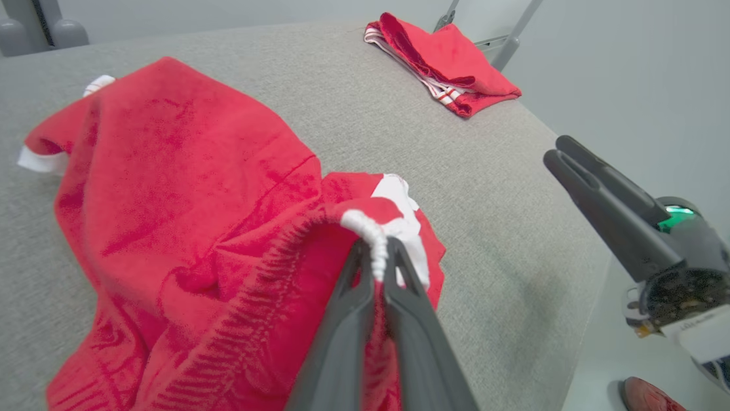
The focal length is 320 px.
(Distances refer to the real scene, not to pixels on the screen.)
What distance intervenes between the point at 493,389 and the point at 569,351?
98mm

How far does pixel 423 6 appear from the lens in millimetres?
994

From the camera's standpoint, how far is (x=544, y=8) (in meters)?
0.905

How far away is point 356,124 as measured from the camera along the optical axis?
31.1 centimetres

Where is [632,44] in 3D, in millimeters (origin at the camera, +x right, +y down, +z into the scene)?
(683, -414, 779)

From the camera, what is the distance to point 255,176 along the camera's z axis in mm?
178

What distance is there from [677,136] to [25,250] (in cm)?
114.7

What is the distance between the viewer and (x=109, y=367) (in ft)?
0.446

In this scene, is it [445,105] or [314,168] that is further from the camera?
[445,105]

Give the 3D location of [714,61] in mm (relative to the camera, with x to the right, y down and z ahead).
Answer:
(794, -331, 660)

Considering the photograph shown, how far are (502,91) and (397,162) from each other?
0.883 feet

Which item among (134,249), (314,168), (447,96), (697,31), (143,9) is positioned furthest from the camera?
(697,31)

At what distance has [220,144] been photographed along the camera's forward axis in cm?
17.4

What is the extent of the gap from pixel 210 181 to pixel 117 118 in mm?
45

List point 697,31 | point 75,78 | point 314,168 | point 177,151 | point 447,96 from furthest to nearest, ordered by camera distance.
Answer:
point 697,31 → point 447,96 → point 75,78 → point 314,168 → point 177,151

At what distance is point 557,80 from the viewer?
0.934m

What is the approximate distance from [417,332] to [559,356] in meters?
0.256

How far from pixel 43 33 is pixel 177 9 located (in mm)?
196

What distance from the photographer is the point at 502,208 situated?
318 mm

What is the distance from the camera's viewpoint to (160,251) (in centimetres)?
14.2

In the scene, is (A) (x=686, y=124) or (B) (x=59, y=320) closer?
(B) (x=59, y=320)

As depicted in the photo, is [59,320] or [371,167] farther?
[371,167]

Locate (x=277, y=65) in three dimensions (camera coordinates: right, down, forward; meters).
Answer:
(-0.087, -0.141, 0.338)
